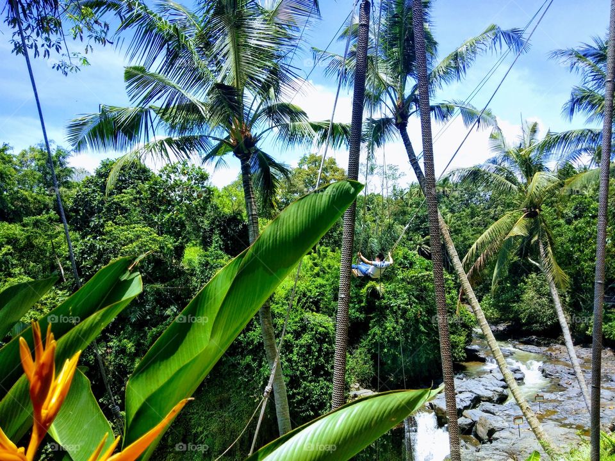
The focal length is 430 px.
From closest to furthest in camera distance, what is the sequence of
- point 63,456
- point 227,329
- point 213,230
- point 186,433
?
point 227,329, point 63,456, point 186,433, point 213,230

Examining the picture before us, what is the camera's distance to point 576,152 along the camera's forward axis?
14.2m

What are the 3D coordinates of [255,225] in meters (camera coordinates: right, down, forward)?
(-0.96, -0.10, 7.99)

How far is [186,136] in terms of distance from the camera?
859cm

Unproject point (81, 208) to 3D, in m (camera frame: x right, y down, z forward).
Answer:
(-6.55, -0.64, 12.47)

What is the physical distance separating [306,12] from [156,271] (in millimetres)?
6923

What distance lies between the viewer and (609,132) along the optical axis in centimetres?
535

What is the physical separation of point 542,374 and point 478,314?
35.4 feet

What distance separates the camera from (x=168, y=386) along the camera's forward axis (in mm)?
1127

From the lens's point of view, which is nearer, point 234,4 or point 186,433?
point 234,4

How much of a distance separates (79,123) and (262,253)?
8.62 metres

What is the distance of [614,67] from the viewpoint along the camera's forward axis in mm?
5410

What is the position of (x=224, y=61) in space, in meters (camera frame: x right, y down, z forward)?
(-1.48, -3.02, 7.70)

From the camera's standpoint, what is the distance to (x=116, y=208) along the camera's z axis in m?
12.0

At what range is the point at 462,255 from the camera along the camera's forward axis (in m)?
26.7

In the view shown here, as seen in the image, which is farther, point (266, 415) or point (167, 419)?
point (266, 415)

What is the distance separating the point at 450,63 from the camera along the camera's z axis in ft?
34.4

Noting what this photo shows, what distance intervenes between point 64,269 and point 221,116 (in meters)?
7.00

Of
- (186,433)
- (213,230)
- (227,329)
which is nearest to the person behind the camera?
(227,329)

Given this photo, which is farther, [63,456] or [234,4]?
[234,4]

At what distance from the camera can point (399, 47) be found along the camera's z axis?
10000mm

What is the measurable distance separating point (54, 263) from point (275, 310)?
20.2 ft

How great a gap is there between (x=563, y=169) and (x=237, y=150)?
13021 mm
